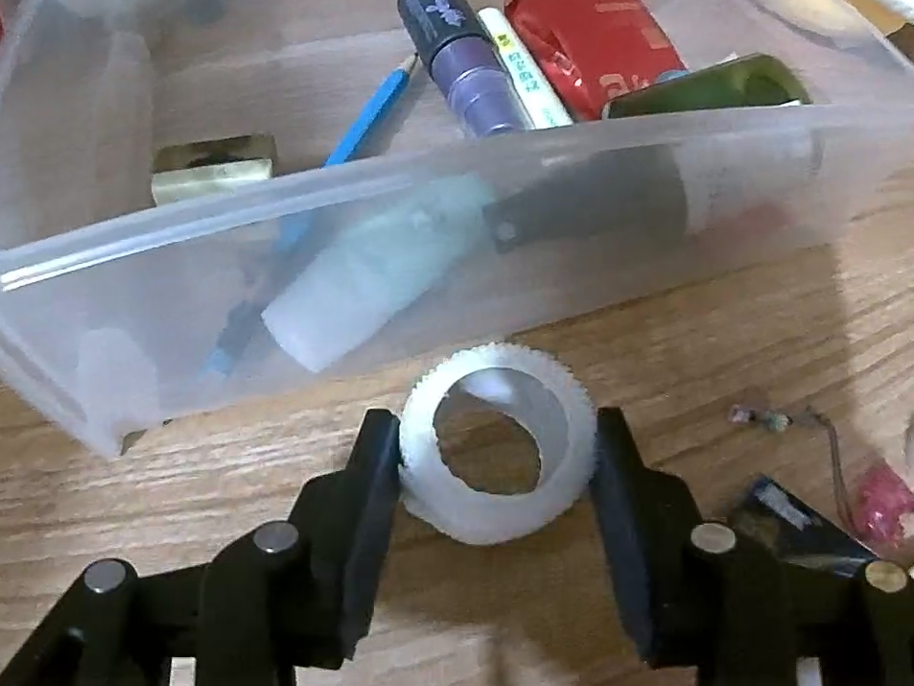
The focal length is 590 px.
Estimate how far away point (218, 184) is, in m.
0.139
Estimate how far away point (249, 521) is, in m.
0.121
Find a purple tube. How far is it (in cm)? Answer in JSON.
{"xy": [451, 40], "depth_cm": 19.0}
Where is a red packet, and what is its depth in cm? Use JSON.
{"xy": [595, 40], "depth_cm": 20.8}
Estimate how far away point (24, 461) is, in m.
0.114
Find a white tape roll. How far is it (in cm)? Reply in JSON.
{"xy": [521, 383], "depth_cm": 11.9}
